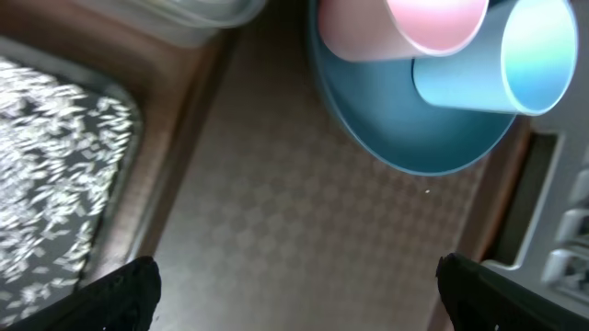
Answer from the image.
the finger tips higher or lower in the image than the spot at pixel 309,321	Higher.
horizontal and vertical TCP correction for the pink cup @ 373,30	Right by 1.7 inches, up by 2.6 inches.
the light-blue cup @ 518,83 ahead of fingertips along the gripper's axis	6.0 inches.
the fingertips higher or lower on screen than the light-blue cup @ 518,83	Lower.
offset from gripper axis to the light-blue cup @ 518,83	Right by 6.4 inches, up by 1.2 inches.
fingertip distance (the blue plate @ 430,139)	7.9 inches.
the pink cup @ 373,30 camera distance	6.4 inches.
